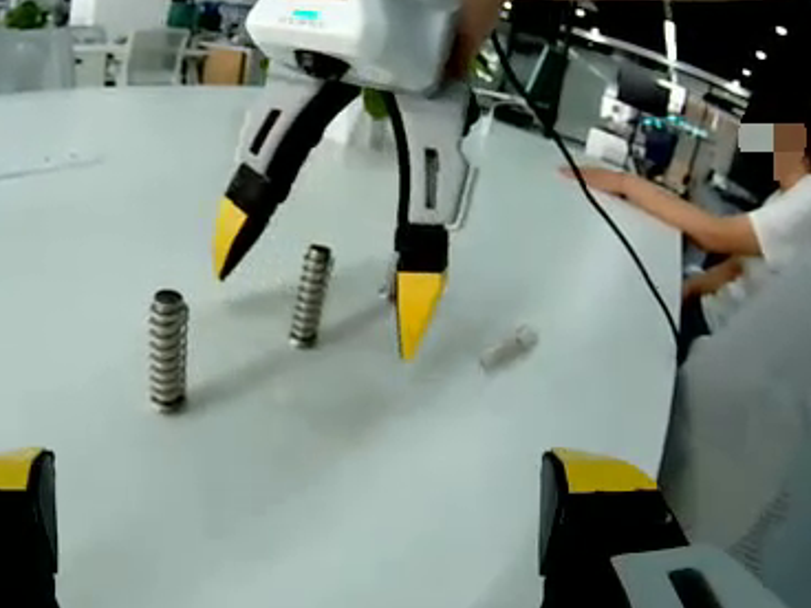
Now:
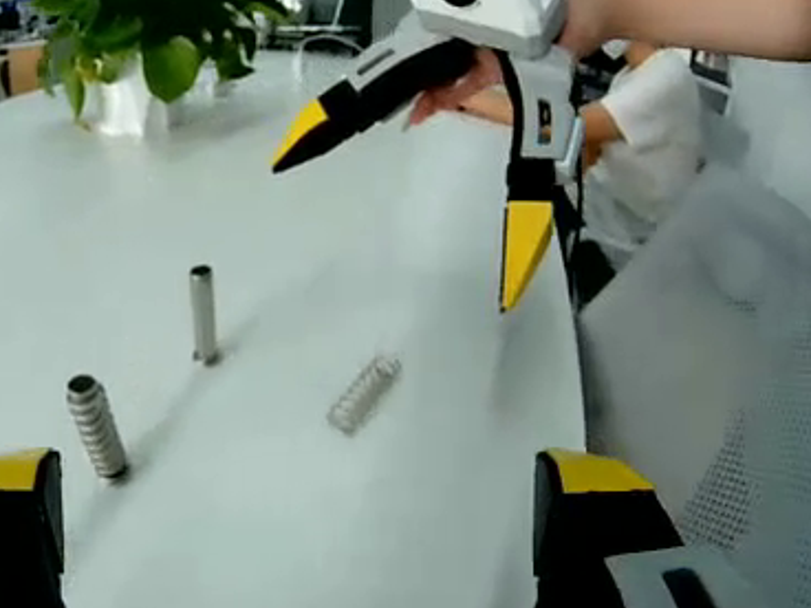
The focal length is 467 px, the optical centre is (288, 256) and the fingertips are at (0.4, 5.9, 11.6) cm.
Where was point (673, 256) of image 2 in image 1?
[756, 317]
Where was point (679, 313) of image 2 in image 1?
[755, 363]
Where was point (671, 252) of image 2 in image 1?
[755, 313]
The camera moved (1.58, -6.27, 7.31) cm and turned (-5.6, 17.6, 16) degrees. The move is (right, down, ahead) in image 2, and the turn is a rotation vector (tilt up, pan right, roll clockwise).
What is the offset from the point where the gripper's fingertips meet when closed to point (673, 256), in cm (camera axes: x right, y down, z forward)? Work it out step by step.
Match in image 1: (756, 317)
Lens distortion: too large to triangulate
Depth ~ 21.9 cm
Right of the camera ~ 24.1 cm
Down from the camera ~ 0.0 cm
From the fingertips = (right, down, depth) - fingertips = (24.1, 0.0, 21.9) - (0.4, 5.9, 11.6) = (23.7, -5.9, 10.3) cm
Would the fingertips close on that exact spot? no
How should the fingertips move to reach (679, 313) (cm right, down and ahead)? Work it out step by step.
Match in image 1: (755, 363)
Lens distortion: too large to triangulate
Depth ~ 19.6 cm
Right of the camera ~ 22.4 cm
Down from the camera ~ 3.3 cm
From the fingertips = (right, down, depth) - fingertips = (22.4, 3.3, 19.6) - (0.4, 5.9, 11.6) = (22.0, -2.6, 8.0) cm
Would the fingertips close on that exact spot? no
